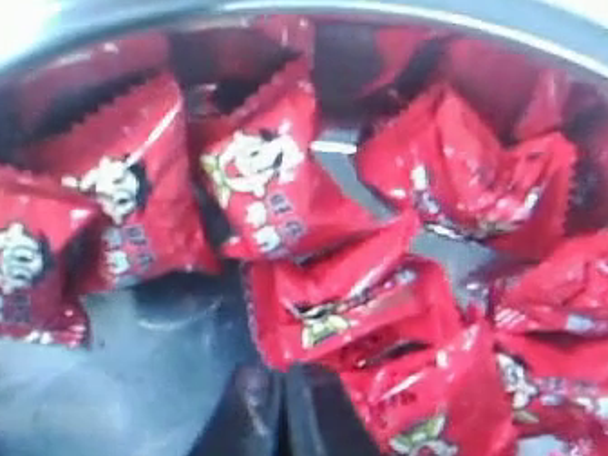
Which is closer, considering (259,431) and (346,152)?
(259,431)

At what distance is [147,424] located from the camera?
0.174 m

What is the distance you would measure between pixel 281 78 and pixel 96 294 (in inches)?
2.18

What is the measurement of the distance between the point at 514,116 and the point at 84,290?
8.5 centimetres

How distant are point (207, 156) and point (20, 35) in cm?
3.9

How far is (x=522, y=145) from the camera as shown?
163mm

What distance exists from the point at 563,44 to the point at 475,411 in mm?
66

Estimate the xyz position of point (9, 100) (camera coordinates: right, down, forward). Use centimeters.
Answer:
(-4.7, -2.0, 14.1)

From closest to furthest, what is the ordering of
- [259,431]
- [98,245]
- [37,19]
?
[259,431] < [37,19] < [98,245]

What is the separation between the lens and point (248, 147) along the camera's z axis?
15.6 cm

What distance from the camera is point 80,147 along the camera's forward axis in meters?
0.152

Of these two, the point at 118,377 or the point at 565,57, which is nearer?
the point at 565,57

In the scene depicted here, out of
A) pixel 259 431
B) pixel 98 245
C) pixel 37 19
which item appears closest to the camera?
pixel 259 431

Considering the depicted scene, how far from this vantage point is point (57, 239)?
0.484ft

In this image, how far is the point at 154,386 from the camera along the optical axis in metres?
0.174

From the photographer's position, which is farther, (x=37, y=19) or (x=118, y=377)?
(x=118, y=377)

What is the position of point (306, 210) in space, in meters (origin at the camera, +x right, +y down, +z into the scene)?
(0.000, -0.003, 0.155)

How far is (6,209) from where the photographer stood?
0.477 feet

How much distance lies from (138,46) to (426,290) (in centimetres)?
6.6

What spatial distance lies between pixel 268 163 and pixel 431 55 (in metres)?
0.034

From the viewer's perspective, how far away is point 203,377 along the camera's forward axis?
175 millimetres

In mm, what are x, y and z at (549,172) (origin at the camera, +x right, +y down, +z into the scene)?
(44, -10, 161)

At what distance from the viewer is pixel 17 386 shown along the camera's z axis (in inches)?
6.68
